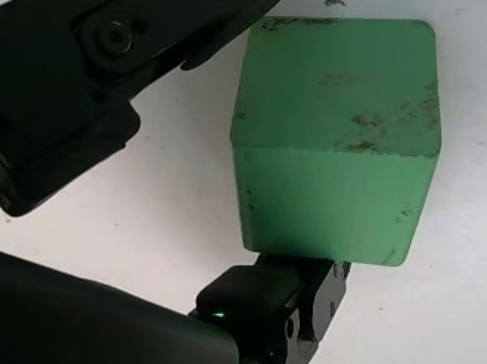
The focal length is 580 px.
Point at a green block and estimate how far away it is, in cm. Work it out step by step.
Position in the image: (338, 123)
Edge pixels: (232, 138), (440, 144)
Span in the image = sqrt((440 - 232)^2 + (144 - 138)^2) = 208 px
Physical span ≈ 4.5 cm
Distance from the camera = focal length * physical span / span in the image = 580 * 4.5 / 208 = 12.5 cm
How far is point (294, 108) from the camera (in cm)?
13.3
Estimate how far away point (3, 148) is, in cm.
8.1
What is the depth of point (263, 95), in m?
0.137
